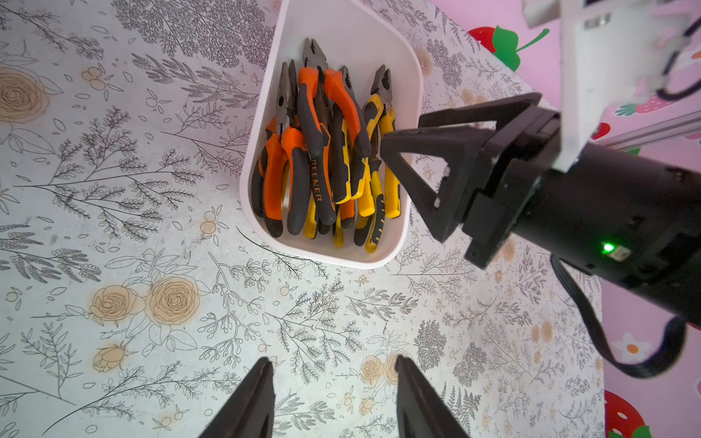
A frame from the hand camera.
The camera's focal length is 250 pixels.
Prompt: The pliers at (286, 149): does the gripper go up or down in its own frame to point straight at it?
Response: Up

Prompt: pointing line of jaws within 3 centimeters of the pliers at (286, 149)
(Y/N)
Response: N

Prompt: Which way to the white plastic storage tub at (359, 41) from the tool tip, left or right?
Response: Right

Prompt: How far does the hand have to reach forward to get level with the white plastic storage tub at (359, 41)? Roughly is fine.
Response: About 26 centimeters

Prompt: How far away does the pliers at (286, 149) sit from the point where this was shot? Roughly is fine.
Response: About 21 centimeters

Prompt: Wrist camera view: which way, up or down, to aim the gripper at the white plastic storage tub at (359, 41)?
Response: Up

